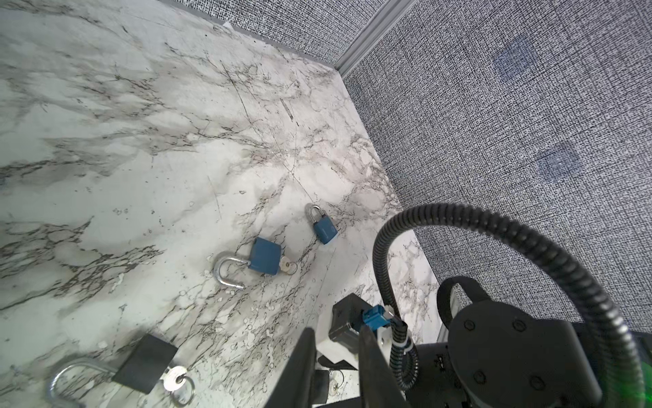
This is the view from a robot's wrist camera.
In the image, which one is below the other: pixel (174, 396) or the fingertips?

Pixel (174, 396).

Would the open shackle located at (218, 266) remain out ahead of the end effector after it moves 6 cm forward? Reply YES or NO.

YES.

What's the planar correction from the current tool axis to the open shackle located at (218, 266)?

12.4 cm to the left, 7.4 cm down.

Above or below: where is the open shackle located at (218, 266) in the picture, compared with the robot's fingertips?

Above.

